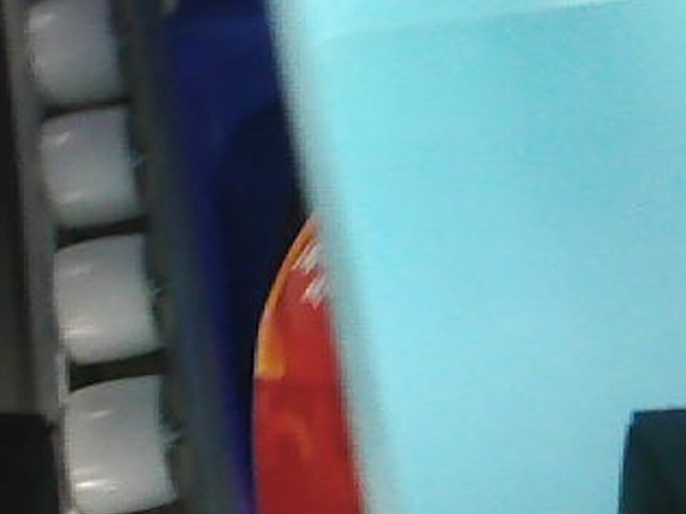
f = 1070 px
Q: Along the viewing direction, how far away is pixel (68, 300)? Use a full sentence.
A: From the look of it, pixel (68, 300) is 280 mm from the camera.
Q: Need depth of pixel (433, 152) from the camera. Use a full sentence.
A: From the look of it, pixel (433, 152) is 277 mm from the camera.
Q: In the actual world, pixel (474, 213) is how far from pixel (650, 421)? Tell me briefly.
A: The distance from pixel (474, 213) to pixel (650, 421) is 162 mm.
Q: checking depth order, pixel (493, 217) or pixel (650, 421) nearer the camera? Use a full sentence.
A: Between pixel (650, 421) and pixel (493, 217), the nearer to the camera turns out to be pixel (650, 421).
